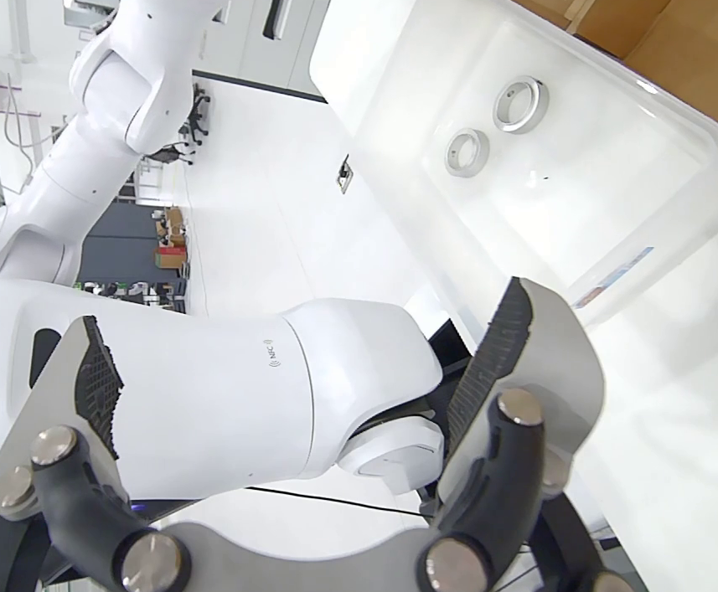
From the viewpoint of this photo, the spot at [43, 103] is 4.596m away.
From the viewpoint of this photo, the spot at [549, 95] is 0.373m away.
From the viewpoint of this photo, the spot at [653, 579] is 0.309m away.
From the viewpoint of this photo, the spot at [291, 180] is 2.442m away.
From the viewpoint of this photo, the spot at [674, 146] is 0.295m away.
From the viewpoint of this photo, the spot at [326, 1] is 0.853m away.
